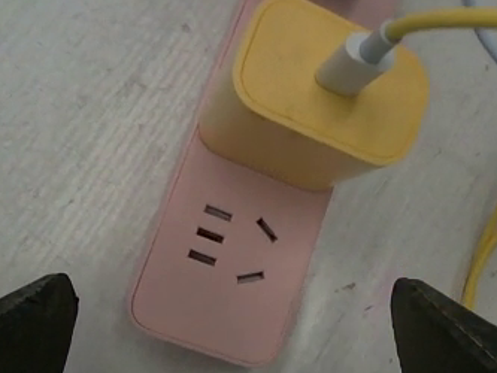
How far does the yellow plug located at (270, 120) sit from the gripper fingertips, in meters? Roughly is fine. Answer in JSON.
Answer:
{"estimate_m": 0.05}
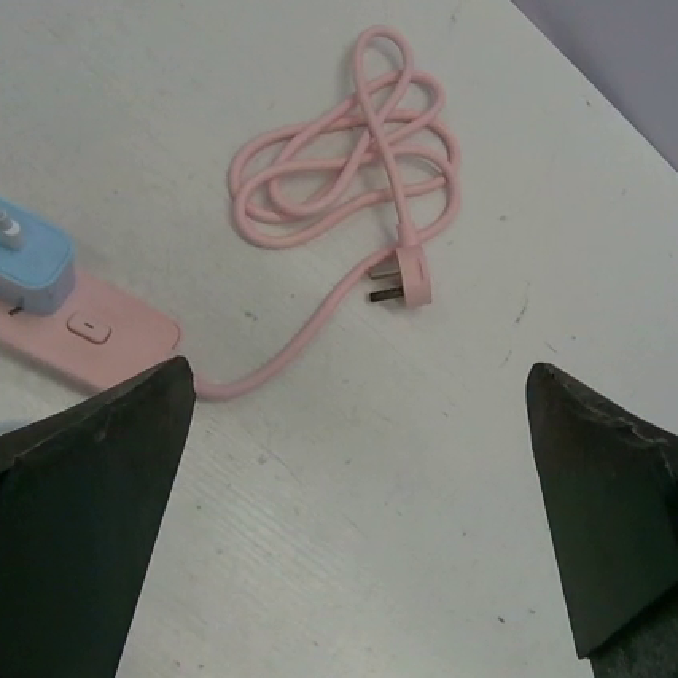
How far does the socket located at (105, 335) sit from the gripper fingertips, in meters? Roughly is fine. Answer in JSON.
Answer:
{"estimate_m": 0.18}
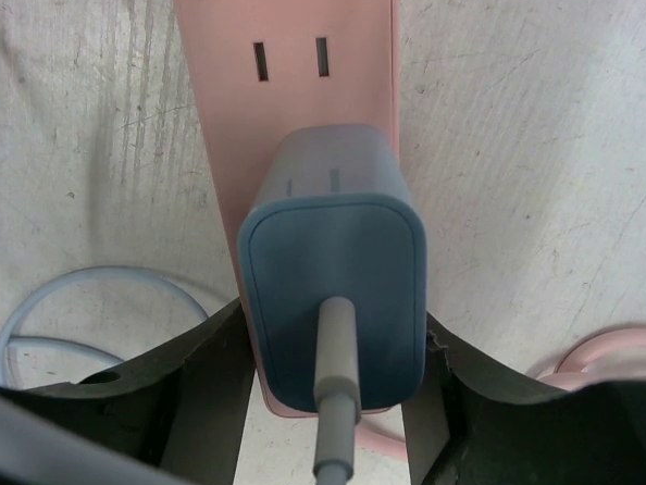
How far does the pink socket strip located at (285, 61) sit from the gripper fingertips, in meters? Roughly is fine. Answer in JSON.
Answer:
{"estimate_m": 0.08}
